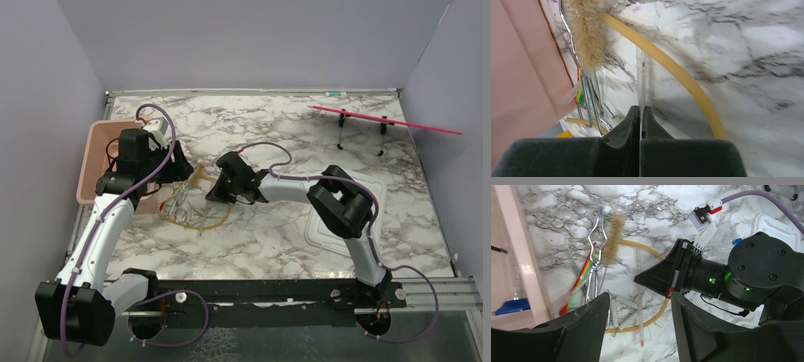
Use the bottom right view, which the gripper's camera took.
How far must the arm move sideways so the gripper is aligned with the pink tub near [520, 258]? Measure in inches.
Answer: 4.2in left to line up with the pink tub near [520, 258].
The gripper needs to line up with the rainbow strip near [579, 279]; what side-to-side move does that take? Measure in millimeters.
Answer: It's 115mm left.
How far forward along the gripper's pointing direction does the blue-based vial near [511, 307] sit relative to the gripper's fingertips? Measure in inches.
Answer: Close to 1.1in.
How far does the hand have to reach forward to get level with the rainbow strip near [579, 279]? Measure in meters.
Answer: Around 0.096m to go.
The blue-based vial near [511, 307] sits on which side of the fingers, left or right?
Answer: Easy: left.
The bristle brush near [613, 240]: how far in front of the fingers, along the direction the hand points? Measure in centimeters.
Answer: I'd say 15.4cm.
